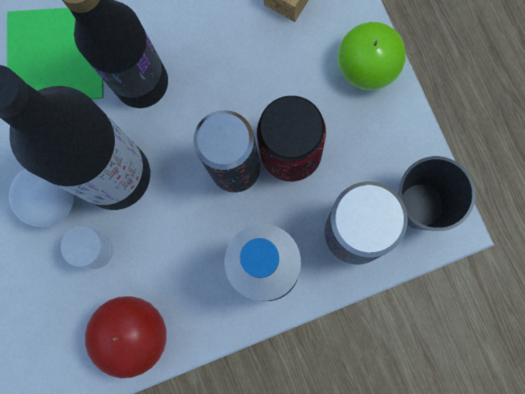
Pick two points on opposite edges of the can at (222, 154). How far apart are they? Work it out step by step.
Physical size ~ 4.8 cm
Edge pixels: (203, 164), (253, 139)
Apparent size = sqrt((253 - 203)**2 + (164 - 139)**2) = 56 px
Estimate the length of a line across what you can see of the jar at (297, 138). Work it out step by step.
Physical size ~ 6.0 cm
Edge pixels: (257, 138), (325, 138)
Apparent size = 325 - 257 = 68 px
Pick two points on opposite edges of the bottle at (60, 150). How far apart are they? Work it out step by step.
Physical size ~ 7.4 cm
Edge pixels: (46, 180), (88, 97)
Apparent size = sqrt((88 - 46)**2 + (180 - 97)**2) = 93 px
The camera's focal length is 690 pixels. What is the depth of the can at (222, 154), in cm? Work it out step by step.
Distance = focal length * physical size / apparent size = 690 * 4.8 / 56 = 59.1 cm
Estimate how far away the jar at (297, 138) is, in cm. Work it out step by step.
Distance = focal length * physical size / apparent size = 690 * 6.0 / 68 = 60.9 cm
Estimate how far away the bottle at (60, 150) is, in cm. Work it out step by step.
Distance = focal length * physical size / apparent size = 690 * 7.4 / 93 = 54.9 cm
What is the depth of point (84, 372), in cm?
70.6
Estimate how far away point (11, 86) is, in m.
0.438
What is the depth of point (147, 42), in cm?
63.9
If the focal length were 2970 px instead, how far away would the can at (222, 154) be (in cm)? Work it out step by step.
Distance = focal length * physical size / apparent size = 2970 * 4.8 / 56 = 254.6 cm
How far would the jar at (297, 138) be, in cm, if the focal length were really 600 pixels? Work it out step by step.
Distance = focal length * physical size / apparent size = 600 * 6.0 / 68 = 52.9 cm
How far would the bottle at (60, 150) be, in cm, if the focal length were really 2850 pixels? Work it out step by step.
Distance = focal length * physical size / apparent size = 2850 * 7.4 / 93 = 226.8 cm
